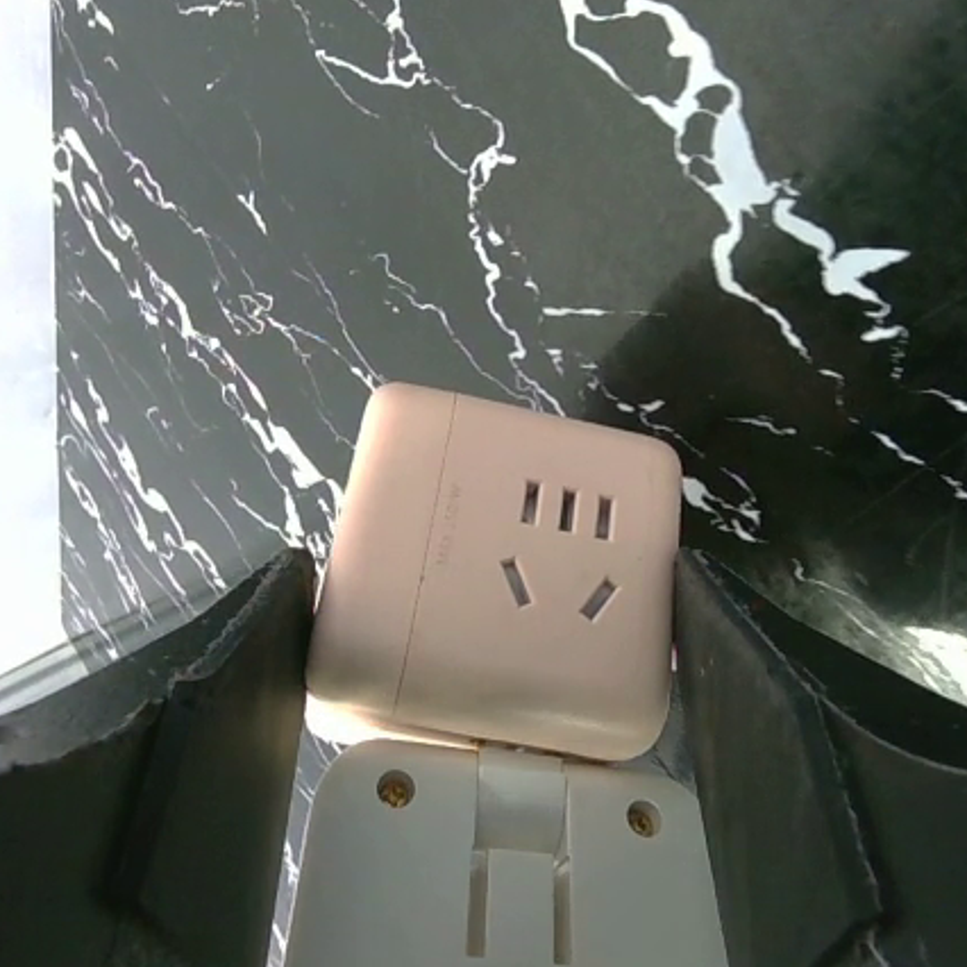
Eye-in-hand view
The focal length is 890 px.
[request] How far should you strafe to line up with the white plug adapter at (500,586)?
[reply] right by 0.1 cm
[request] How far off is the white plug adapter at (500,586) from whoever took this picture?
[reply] about 13.4 cm
